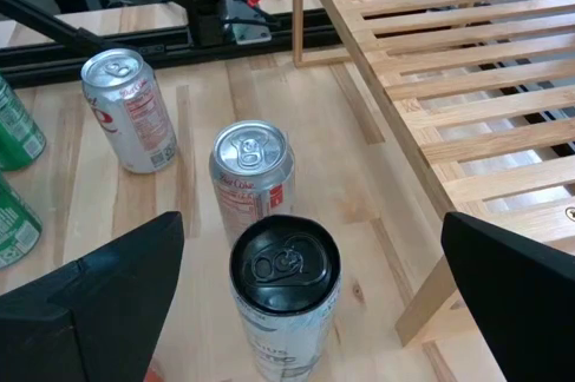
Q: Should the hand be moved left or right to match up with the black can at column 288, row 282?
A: Left
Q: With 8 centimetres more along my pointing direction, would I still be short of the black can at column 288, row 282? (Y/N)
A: N
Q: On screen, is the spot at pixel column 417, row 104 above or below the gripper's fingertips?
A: Above
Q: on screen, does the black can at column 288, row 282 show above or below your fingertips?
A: Below
